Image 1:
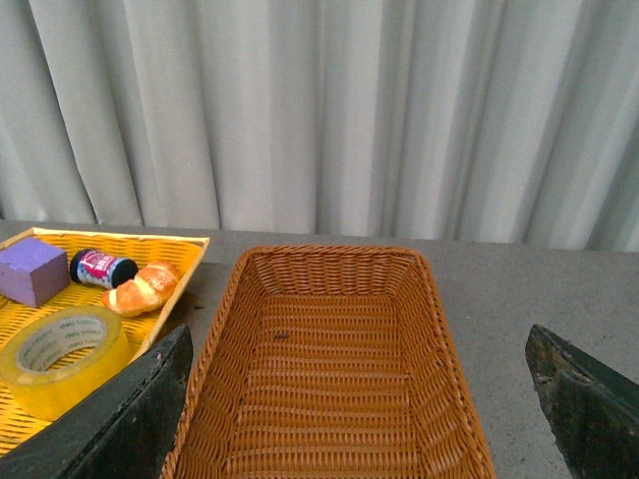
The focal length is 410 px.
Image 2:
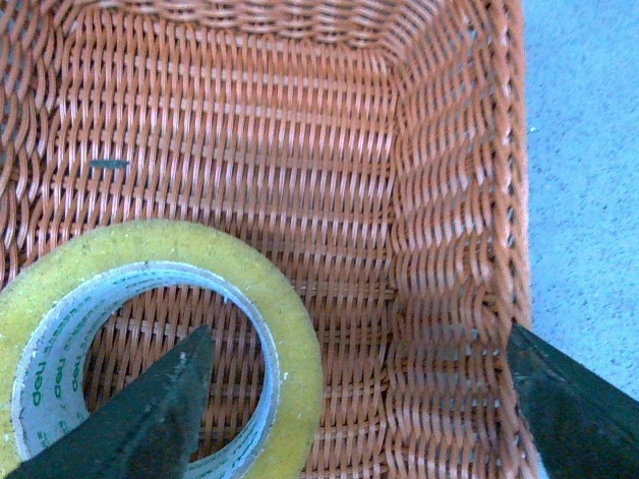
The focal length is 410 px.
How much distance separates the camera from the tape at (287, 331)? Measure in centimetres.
Around 13.3 cm

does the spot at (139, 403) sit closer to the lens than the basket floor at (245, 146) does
Yes

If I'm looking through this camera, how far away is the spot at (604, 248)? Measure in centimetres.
Around 24.1 cm

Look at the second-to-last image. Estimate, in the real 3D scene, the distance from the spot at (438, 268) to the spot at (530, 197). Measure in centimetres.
Around 20.4 cm

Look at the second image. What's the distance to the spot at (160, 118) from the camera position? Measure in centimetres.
Around 19.4 cm

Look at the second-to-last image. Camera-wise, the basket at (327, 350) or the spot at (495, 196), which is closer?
The basket at (327, 350)

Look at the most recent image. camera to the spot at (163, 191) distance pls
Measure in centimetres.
Around 18.7 cm

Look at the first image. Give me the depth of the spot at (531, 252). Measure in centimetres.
Around 68.1 cm

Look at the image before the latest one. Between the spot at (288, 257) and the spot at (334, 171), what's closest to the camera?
The spot at (288, 257)

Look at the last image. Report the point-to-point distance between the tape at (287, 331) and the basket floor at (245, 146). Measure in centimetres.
Around 10.4 cm

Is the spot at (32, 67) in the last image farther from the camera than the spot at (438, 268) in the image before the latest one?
No

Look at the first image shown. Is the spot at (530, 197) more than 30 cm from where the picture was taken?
Yes

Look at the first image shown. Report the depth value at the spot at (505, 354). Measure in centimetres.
Around 47.4 cm

